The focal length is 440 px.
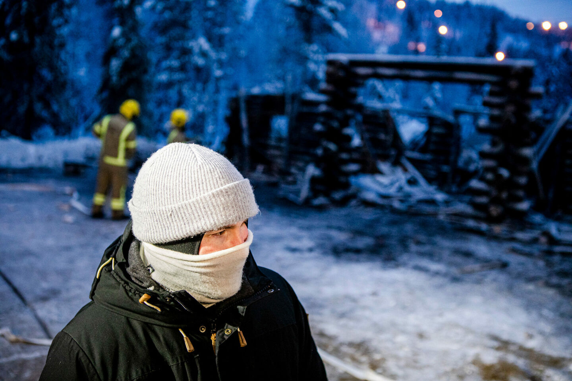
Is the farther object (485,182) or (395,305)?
(485,182)

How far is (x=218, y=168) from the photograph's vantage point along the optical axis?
1.54 meters

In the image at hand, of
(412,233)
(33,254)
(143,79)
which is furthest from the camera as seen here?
(143,79)

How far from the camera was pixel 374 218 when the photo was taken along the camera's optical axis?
32.4 ft

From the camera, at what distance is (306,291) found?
212 inches

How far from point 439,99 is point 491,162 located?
23.5m

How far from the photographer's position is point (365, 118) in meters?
15.4

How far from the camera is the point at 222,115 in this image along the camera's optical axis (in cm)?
3058

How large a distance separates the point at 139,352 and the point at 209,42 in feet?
93.8

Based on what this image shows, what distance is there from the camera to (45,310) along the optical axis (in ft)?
14.1

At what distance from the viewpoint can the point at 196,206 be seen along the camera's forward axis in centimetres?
149

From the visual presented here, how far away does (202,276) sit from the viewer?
1.54 meters

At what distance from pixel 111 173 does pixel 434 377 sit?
6.25m

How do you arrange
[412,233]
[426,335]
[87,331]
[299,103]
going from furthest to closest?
[299,103] > [412,233] > [426,335] > [87,331]

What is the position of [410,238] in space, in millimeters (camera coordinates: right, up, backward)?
(2345, -902, -8312)

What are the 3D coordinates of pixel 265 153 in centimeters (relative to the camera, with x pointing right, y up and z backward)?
(-72, 134, -1590)

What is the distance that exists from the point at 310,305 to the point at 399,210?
6180 mm

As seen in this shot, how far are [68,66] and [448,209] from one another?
14.5 meters

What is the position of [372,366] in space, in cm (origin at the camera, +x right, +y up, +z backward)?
(74, -151, -379)

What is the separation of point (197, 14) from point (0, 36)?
1328cm

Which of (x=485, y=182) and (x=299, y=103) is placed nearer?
(x=485, y=182)

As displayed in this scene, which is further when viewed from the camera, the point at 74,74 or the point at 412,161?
the point at 74,74

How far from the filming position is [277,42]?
30.4m
